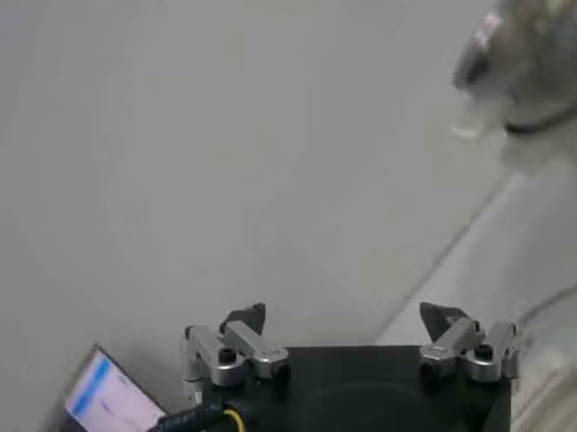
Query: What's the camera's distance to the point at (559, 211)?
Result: 460 millimeters
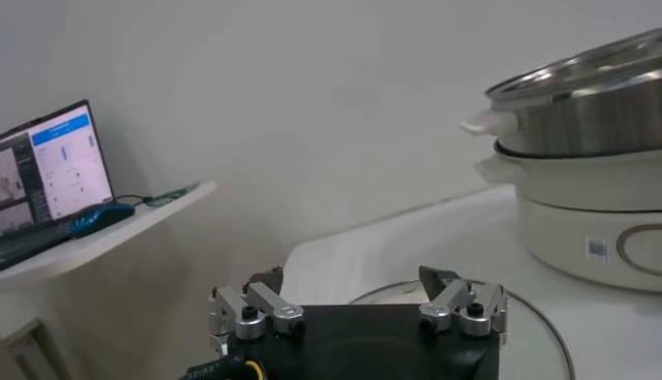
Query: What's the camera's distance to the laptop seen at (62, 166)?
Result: 762 millimeters
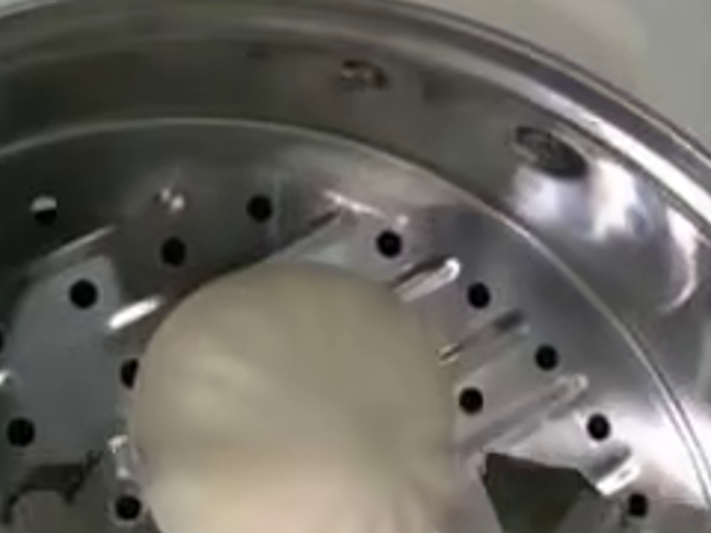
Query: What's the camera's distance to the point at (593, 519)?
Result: 181 millimeters
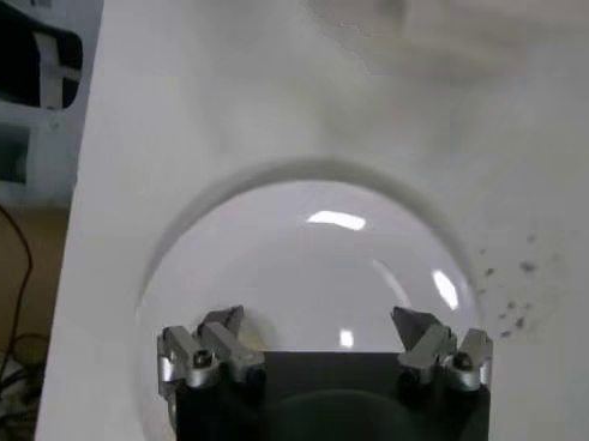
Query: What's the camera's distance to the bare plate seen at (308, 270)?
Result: 373 millimeters
